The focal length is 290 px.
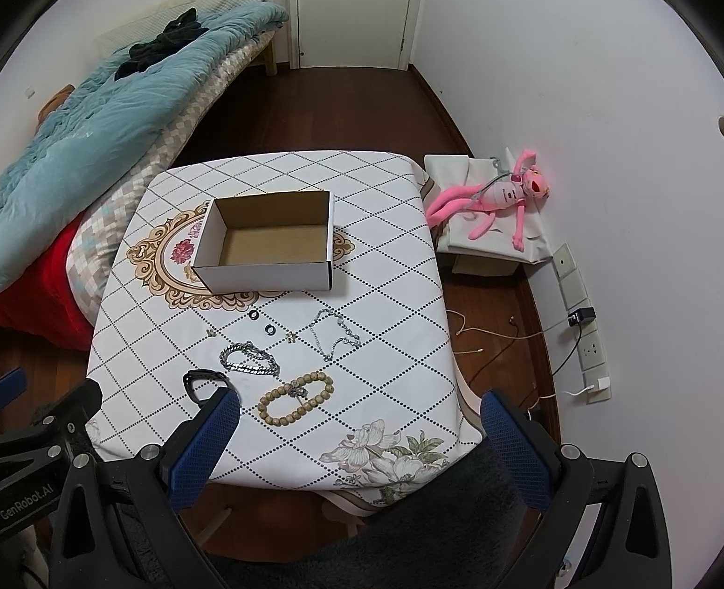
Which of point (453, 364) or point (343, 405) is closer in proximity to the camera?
point (343, 405)

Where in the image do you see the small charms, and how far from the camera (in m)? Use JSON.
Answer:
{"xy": [291, 336], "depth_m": 0.348}

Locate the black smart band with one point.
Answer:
[199,385]

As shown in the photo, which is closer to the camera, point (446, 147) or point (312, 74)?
point (446, 147)

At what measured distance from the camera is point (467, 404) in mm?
371

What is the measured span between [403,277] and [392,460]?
24.1 cm

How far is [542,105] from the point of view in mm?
603

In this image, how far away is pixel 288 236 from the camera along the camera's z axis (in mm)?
415

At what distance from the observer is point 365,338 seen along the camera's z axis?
1.170 ft

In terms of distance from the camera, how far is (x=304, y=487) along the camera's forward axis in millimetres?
274

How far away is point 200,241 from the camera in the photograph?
1.067 feet

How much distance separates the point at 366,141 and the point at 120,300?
122.4 cm

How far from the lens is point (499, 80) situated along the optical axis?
0.782 meters

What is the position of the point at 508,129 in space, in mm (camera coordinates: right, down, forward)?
(528, -600, 817)

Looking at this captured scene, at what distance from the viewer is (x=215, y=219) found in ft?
1.208

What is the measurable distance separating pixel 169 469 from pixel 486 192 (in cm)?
92.6

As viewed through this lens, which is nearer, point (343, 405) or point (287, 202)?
point (343, 405)

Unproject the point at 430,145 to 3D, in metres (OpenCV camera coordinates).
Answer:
(0.340, -0.743, 1.271)

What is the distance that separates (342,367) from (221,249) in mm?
251
